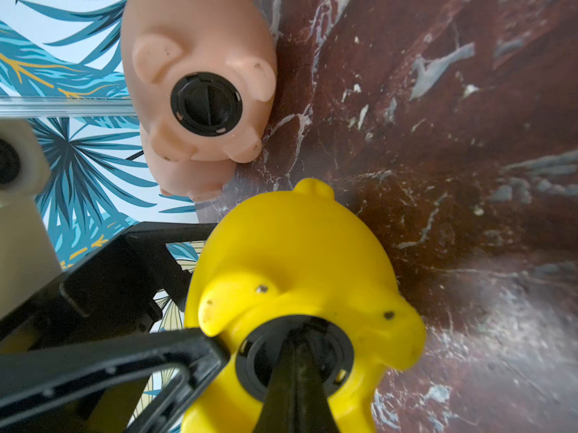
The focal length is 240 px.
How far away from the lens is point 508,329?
92 mm

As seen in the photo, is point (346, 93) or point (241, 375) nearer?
point (241, 375)

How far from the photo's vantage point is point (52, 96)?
608 mm

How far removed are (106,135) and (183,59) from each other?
2.349 feet

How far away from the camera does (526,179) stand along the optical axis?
3.09 inches

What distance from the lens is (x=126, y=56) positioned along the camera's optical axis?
0.145m

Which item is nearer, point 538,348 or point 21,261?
point 538,348

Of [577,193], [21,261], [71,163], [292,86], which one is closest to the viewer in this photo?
[577,193]

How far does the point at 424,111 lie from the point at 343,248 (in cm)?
6.6

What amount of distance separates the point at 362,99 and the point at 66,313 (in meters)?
0.178

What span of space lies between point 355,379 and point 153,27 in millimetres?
178

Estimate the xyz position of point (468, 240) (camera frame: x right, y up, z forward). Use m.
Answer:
(0.073, -0.009, 0.097)

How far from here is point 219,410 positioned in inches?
3.59

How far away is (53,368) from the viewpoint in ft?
0.243

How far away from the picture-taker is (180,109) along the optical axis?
0.156 meters

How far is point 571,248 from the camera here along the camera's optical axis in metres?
0.073

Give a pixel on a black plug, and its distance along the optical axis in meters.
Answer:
(253, 359), 0.088 meters

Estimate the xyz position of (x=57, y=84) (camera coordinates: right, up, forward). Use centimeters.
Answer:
(-54.5, 29.2, 58.0)

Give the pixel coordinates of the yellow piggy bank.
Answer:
(290, 262)
